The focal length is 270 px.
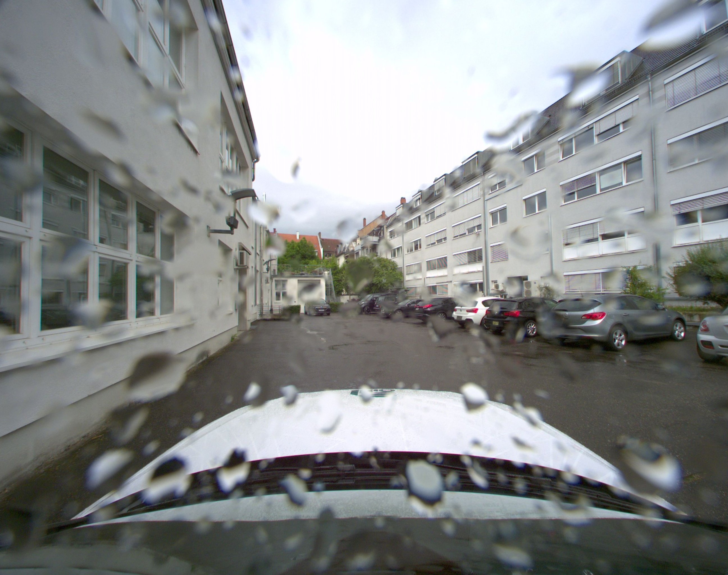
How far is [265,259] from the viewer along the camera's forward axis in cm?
2405

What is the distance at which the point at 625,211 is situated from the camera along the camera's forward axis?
15.3 m

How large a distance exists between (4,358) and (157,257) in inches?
118

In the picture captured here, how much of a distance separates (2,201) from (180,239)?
3.54m

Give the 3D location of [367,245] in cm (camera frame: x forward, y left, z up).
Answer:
(4907, 31, 718)

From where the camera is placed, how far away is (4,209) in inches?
92.1

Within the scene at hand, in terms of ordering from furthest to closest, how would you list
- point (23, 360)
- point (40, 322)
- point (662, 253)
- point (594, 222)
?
1. point (594, 222)
2. point (662, 253)
3. point (40, 322)
4. point (23, 360)

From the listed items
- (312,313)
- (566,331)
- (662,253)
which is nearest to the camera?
(566,331)

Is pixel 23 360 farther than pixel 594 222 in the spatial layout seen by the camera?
No

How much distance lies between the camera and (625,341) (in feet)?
23.7

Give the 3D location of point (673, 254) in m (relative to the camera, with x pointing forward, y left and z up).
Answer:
(13.49, -15.10, 1.55)

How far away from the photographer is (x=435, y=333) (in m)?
11.1

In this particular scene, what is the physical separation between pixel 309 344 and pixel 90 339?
589 cm

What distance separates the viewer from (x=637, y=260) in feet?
48.6

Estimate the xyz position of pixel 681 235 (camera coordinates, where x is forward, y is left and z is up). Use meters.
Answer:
(13.34, -15.31, 2.44)

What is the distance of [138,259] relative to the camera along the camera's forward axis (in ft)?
14.2

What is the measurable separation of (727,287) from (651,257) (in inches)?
222

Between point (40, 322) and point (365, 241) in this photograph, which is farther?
point (365, 241)

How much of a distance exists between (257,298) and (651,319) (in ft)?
66.3

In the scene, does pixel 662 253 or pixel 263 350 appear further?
pixel 662 253

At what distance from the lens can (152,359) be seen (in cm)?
412

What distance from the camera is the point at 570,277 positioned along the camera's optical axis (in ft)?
59.3

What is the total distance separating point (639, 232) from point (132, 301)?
25.1 metres
